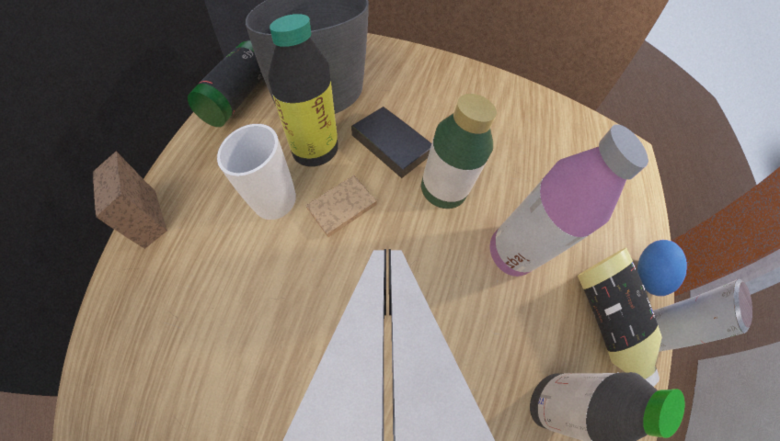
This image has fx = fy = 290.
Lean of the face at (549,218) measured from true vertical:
1 deg
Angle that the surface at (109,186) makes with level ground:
0 deg
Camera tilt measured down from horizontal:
65 deg
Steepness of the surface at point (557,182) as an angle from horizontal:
67 deg
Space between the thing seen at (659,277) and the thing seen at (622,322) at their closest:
1.2 inches
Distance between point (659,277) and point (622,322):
3.5 inches
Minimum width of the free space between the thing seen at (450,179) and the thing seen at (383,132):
0.5 inches
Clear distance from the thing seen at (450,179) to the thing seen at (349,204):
1.9 inches
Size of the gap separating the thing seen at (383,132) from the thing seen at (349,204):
1.4 inches
